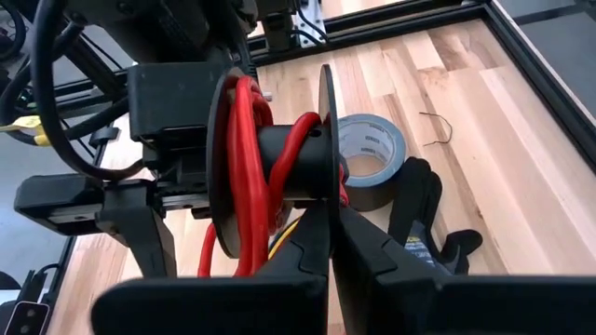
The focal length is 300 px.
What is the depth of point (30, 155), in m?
1.81
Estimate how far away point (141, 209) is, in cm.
16.1
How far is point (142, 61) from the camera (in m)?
0.19
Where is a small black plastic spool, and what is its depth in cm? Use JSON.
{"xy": [313, 178], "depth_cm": 11.0}
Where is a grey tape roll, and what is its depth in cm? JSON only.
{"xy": [371, 138], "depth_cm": 40.1}
